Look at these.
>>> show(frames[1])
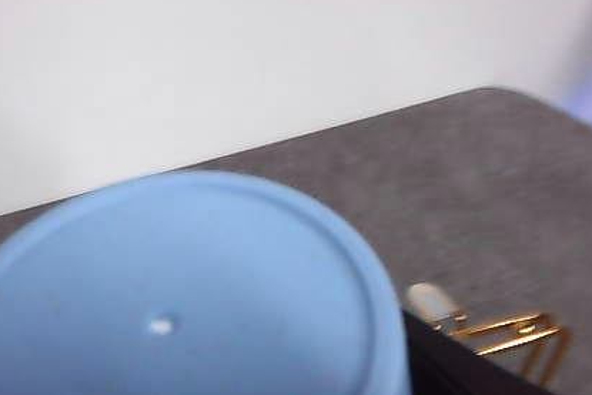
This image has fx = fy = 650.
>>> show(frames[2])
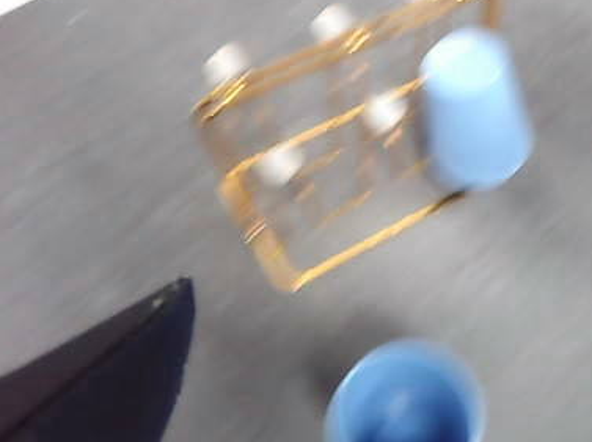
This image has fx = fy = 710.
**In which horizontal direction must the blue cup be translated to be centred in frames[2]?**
Left.

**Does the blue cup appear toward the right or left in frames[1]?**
Left.

